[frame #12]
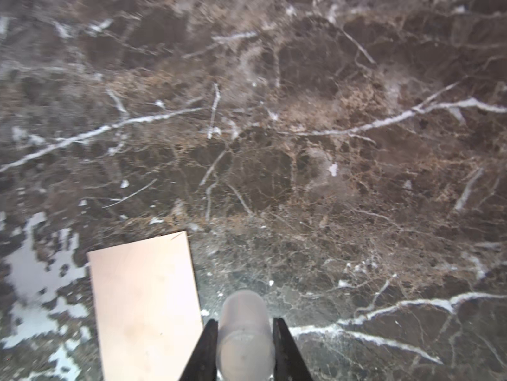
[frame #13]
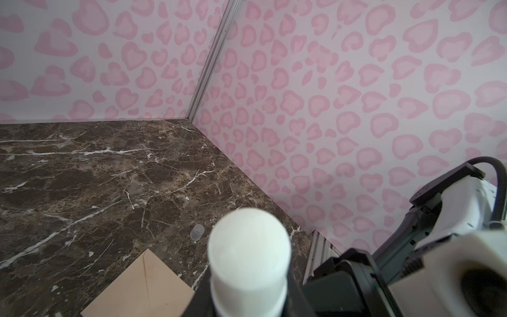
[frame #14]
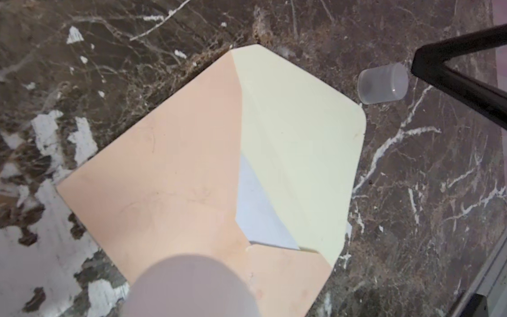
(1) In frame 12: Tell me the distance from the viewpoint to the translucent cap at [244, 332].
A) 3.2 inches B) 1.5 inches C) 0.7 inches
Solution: A)
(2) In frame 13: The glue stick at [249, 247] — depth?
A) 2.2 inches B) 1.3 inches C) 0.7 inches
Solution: A)
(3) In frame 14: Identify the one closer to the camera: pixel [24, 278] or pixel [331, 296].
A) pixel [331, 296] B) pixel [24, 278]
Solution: B)
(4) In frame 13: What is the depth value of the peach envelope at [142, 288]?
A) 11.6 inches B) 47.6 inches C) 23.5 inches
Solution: A)
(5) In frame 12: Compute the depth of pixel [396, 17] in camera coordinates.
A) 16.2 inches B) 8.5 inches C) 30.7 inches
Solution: B)
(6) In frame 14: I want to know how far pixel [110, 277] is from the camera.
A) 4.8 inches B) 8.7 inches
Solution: A)
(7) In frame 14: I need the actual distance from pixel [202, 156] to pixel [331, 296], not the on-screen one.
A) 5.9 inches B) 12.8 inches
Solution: A)
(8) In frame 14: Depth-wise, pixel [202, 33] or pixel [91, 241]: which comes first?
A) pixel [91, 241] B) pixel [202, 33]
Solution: A)
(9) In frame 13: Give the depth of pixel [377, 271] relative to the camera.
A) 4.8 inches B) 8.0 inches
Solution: A)
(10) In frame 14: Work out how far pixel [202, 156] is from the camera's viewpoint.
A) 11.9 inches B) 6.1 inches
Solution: B)
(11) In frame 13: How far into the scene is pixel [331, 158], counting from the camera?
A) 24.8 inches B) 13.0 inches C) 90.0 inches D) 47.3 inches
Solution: A)
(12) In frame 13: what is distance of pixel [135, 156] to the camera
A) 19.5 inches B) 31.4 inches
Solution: A)
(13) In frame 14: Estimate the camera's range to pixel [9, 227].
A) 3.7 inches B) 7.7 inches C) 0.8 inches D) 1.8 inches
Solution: A)
